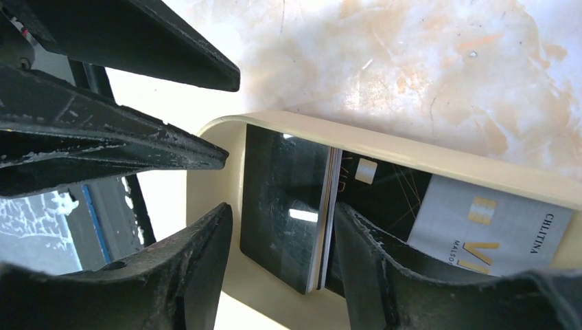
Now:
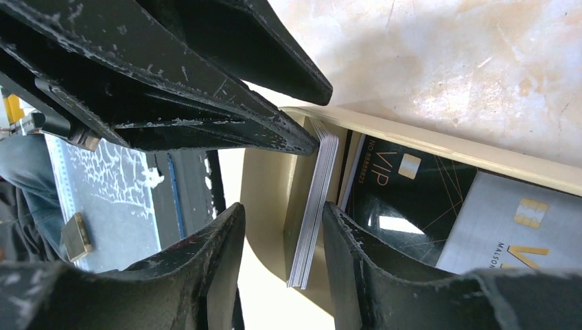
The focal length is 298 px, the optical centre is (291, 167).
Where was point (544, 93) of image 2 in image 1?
[416, 89]
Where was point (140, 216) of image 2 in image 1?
[57, 248]
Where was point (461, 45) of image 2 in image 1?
[346, 49]
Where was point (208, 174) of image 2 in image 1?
[128, 193]
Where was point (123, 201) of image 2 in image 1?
[34, 233]
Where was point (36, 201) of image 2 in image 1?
out of view
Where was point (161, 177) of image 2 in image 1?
[75, 201]
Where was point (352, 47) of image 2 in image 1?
[252, 53]
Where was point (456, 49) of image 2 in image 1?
[343, 52]
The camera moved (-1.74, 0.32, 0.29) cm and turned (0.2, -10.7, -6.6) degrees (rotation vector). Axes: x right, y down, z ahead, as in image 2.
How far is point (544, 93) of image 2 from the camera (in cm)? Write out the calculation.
Match in image 1: (416, 89)
Lens distortion: small
Corrected for the turn = (416, 89) rotated by (-0.2, 10.7, 6.6) degrees = (497, 102)
Disparity in x = 497 - 544 = -47 px
Pixels from centre = 497 - 291 = 206 px
Depth = (focal length · move right - pixels from centre · move ahead) / disparity = (298 · (-1.74) - 206 · 0.29) / (-47) = (-518.52 - 59.74) / (-47) = -578.26 / (-47) = 12.3 cm
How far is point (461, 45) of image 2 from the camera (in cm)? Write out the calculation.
Match in image 1: (346, 49)
Lens distortion: small
Corrected for the turn = (346, 49) rotated by (-0.2, 10.7, 6.6) degrees = (420, 54)
Disparity in x = 420 - 461 = -41 px
Pixels from centre = 420 - 291 = 129 px
Depth = (focal length · move right - pixels from centre · move ahead) / disparity = (298 · (-1.74) - 129 · 0.29) / (-41) = (-518.52 - 37.41) / (-41) = -555.93 / (-41) = 13.6 cm
